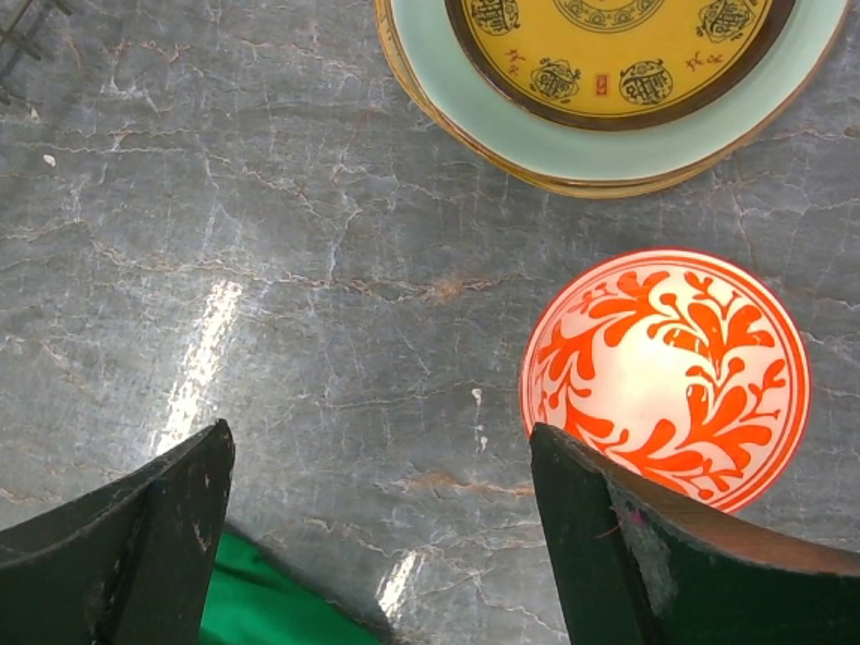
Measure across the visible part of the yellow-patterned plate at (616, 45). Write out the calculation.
Actual size ≈ 12.1 cm
Opposite edges: (474, 65), (755, 65)
Size in the image = 755 - 474 = 281 px
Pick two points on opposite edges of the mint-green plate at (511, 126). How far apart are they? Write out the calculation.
Actual size ≈ 16.4 cm
Opposite edges: (412, 99), (793, 99)
Size in the image = 793 - 412 = 381 px
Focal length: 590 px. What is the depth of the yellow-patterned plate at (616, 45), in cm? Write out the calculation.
Distance from the camera = focal length × actual size / size in the image = 590 × 12.1 / 281 = 25.4 cm
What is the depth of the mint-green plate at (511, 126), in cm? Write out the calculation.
Distance from the camera = focal length × actual size / size in the image = 590 × 16.4 / 381 = 25.4 cm
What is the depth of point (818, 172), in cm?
28.2
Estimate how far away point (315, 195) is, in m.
0.307
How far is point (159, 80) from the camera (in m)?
0.314
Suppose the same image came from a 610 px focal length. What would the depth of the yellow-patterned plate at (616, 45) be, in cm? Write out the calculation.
Distance from the camera = focal length × actual size / size in the image = 610 × 12.1 / 281 = 26.3 cm
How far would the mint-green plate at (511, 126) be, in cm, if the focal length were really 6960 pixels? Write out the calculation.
Distance from the camera = focal length × actual size / size in the image = 6960 × 16.4 / 381 = 299.6 cm
